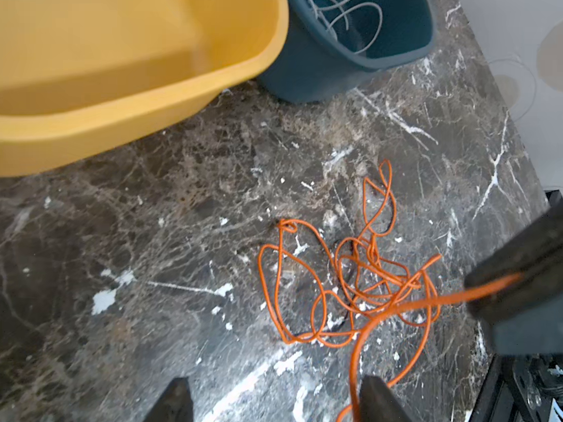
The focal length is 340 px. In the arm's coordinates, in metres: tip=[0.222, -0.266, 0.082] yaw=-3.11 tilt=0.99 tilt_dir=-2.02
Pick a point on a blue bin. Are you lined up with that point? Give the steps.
Blue bin: at (315, 69)
Going straight down, the gripper lands at: (173, 379)
Error right in the image ≈ 0.048 m
Error up in the image ≈ 0.148 m
Image right, in the arm's axes = (cos(yaw), sin(yaw)) = (cos(-3.11), sin(-3.11)) = (-1.000, -0.032)
Image up, in the arm's axes = (-sin(yaw), cos(yaw)) = (0.032, -1.000)
Move = error right × image right + error up × image up = 0.048 × (-1.000, -0.032) + 0.148 × (0.032, -1.000) = (-0.043, -0.150) m
Target = tip + move = (0.222, -0.266) + (-0.043, -0.150) = (0.179, -0.416) m
Length of the move = √((-0.043)² + (-0.150)²) = 0.156 m
Lined up (within 0.02 m)? 0.156 ≥ 0.02, so no
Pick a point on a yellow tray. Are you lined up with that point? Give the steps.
Yellow tray: at (20, 31)
Going straight down, the gripper lands at: (173, 379)
Error right in the image ≈ -0.083 m
Error up in the image ≈ 0.132 m
Image right, in the arm's axes = (cos(yaw), sin(yaw)) = (cos(-3.11), sin(-3.11)) = (-1.000, -0.032)
Image up, in the arm's axes = (-sin(yaw), cos(yaw)) = (0.032, -1.000)
Move = error right × image right + error up × image up = -0.083 × (-1.000, -0.032) + 0.132 × (0.032, -1.000) = (0.087, -0.129) m
Target = tip + move = (0.222, -0.266) + (0.087, -0.129) = (0.309, -0.395) m
Length of the move = √(0.087² + (-0.129)²) = 0.156 m
Lined up (within 0.02 m)? 0.156 ≥ 0.02, so no
